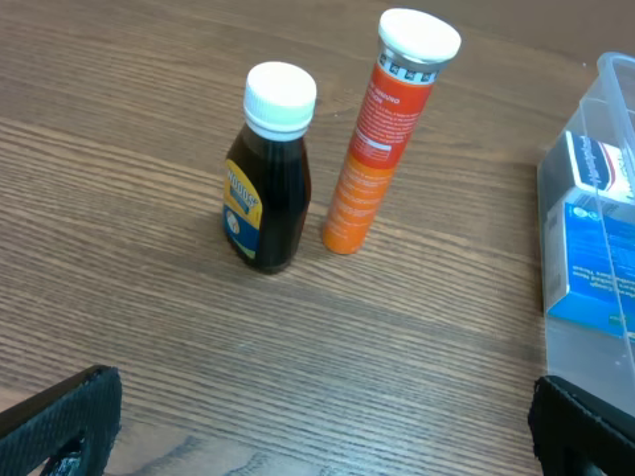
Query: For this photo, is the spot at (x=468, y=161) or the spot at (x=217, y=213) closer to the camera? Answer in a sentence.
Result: The nearer one is the spot at (x=217, y=213).
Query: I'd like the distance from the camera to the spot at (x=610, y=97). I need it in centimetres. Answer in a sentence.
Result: I'd estimate 26.8 centimeters.
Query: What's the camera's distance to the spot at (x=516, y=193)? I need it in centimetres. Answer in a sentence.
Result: Its depth is about 34.5 centimeters.
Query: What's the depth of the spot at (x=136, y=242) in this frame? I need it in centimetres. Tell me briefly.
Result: 24.8 centimeters, roughly.
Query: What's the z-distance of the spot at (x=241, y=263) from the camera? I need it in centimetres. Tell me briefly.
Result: Roughly 25.3 centimeters from the viewpoint.
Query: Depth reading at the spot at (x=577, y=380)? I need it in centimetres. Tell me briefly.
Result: Somewhere near 24.6 centimeters.
